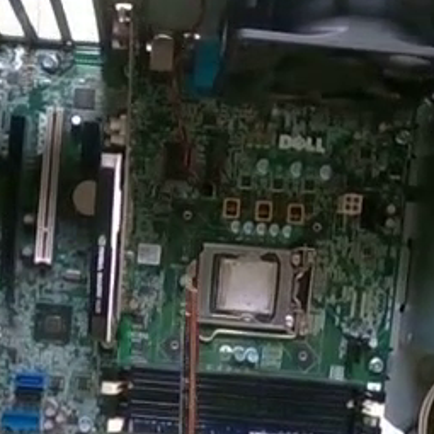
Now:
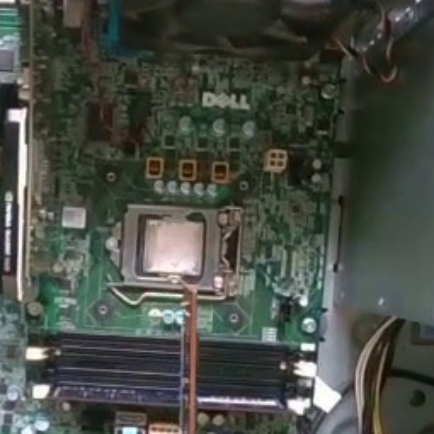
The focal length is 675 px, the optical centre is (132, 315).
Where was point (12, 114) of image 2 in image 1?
[106, 159]
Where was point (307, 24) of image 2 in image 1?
[407, 85]
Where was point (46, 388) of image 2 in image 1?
[121, 422]
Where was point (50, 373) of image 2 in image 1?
[123, 407]
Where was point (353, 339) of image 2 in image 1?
[417, 379]
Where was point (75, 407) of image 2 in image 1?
out of view
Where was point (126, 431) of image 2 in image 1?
out of view
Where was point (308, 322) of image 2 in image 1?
[376, 362]
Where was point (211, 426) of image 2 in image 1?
out of view
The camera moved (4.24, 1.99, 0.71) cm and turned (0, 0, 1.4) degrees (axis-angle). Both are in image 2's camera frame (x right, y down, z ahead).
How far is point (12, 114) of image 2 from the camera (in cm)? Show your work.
In image 1: (106, 159)
Lens distortion: small
With the camera's turn undone = (106, 159) rotated by (0, 0, -1.4) degrees = (102, 160)
Disparity in x = 102 - 12 = 90 px
Pixels from centre = 102 - 132 = -30 px
Depth = (focal length * move right - pixels from centre * move ahead) / disparity = (675 * 4.24 - (-30) * 0.71) / 90 = (2862 - (-21.3)) / 90 = 2883.3 / 90 = 32.0 cm
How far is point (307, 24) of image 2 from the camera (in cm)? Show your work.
In image 1: (407, 85)
Lens distortion: small
With the camera's turn undone = (407, 85) rotated by (0, 0, -1.4) degrees = (401, 78)
Disparity in x = 401 - 307 = 94 px
Pixels from centre = 401 - 132 = 269 px
Depth = (focal length * move right - pixels from centre * move ahead) / disparity = (675 * 4.24 - 269 * 0.71) / 94 = (2862 - 190.99) / 94 = 2671.01 / 94 = 28.4 cm
